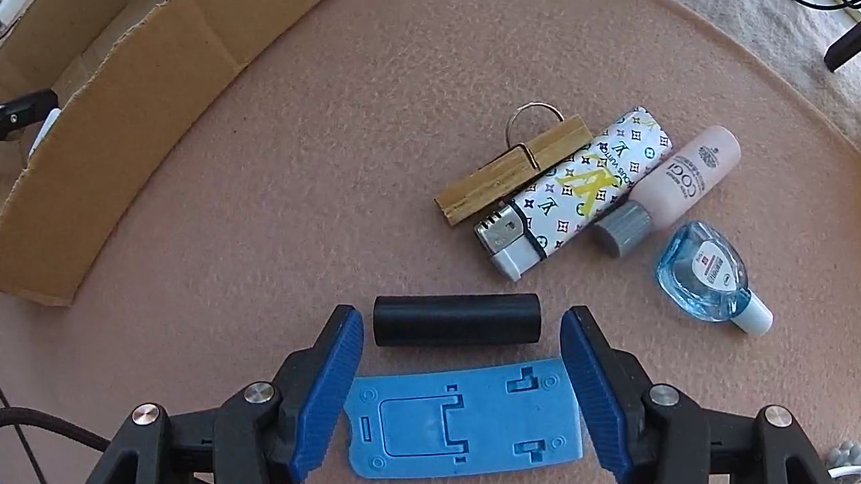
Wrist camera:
Edge to edge, how wide is the black cylinder at x=426, y=320?
=> I'd say 16 millimeters.
What's the distance between the cardboard box at x=157, y=14 and the black cylinder at x=426, y=320?
=> ~140 millimeters
What is the maximum extent of the black cylinder at x=426, y=320?
=> Around 51 millimeters, longest side.
